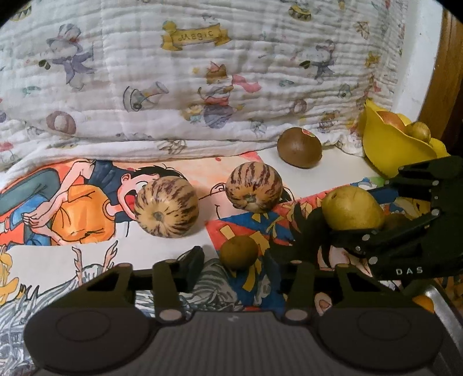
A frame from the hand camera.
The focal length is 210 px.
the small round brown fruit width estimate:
31 mm
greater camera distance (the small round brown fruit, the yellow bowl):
the yellow bowl
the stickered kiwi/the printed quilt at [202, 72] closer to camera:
the printed quilt
